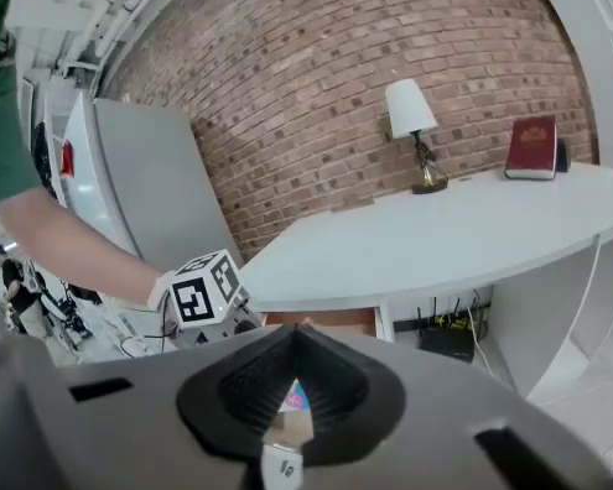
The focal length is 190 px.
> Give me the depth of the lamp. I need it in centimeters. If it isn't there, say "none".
47.2 cm.
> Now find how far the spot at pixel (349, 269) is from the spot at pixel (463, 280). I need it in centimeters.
17.9 cm.
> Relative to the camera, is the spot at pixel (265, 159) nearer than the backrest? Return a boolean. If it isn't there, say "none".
none
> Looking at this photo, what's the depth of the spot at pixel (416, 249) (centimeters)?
30.5 cm.
